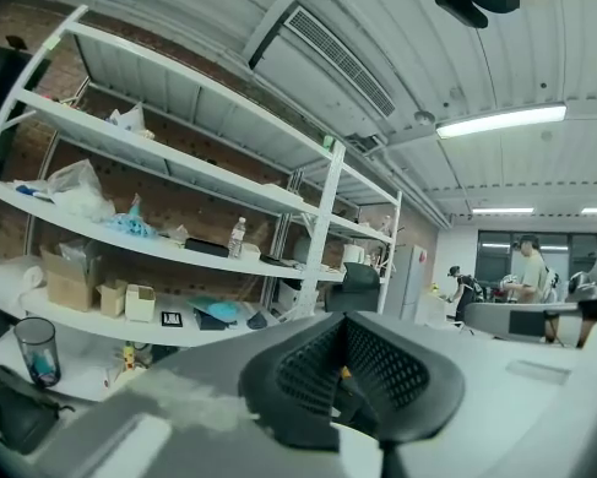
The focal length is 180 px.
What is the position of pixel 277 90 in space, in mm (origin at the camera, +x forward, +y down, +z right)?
(1379, -1321, -246)

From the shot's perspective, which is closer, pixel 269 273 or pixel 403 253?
pixel 269 273

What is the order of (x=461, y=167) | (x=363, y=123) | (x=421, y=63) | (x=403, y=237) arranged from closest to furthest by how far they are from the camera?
(x=421, y=63), (x=363, y=123), (x=461, y=167), (x=403, y=237)

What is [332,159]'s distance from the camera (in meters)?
1.193

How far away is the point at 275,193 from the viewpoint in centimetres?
100.7

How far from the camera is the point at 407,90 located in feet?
4.012

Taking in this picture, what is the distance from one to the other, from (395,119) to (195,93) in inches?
78.12

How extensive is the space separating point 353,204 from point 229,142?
151.1 centimetres

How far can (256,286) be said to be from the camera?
166.6cm

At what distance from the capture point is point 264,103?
150.6 centimetres

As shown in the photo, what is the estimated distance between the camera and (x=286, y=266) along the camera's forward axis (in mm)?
1153

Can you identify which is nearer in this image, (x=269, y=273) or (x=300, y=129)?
(x=269, y=273)

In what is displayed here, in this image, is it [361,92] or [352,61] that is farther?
[361,92]

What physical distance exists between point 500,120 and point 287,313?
2241 millimetres

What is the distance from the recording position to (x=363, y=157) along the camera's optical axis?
6.930ft

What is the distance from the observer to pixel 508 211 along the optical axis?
1896 millimetres

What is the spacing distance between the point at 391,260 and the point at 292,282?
98.6cm

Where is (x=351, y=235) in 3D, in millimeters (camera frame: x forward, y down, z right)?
(2135, -30, 622)

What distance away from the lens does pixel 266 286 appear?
162.8cm

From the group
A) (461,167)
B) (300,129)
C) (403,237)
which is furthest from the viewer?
(403,237)

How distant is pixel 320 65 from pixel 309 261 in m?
1.537

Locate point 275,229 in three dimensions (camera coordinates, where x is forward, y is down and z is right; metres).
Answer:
(1.714, -0.082, -0.214)

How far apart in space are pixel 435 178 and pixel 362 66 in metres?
2.404
